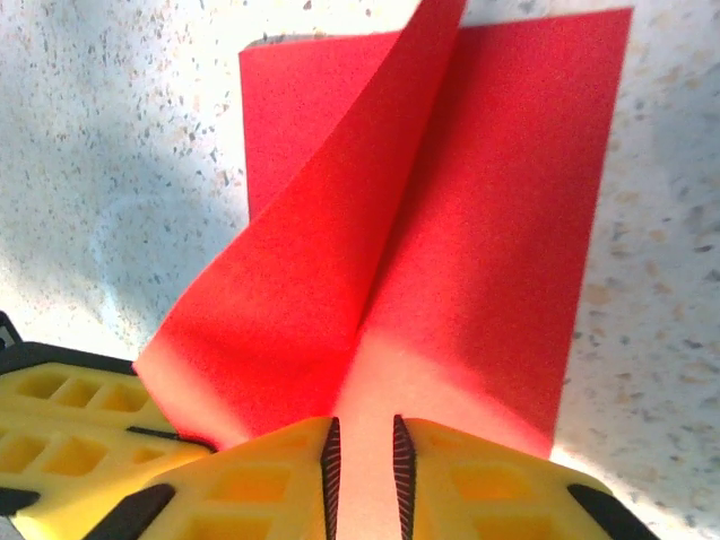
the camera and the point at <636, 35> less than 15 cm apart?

yes

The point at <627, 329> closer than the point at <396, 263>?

yes

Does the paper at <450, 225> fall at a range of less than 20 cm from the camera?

yes

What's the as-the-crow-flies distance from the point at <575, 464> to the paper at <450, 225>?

5.7 cm

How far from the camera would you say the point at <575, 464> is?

9.1 cm

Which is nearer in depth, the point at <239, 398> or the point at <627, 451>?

the point at <627, 451>

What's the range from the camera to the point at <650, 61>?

6.9 cm

